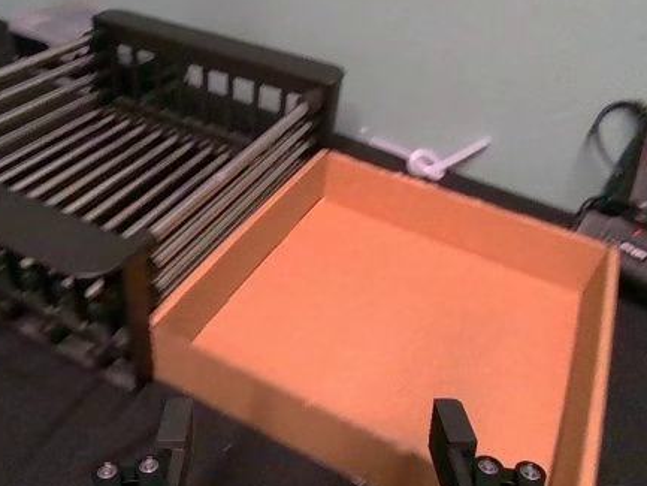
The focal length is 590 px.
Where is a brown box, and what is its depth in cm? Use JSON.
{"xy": [377, 292], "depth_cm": 36.2}
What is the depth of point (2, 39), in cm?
64.9
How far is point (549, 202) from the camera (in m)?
0.461
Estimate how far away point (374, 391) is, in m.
0.302
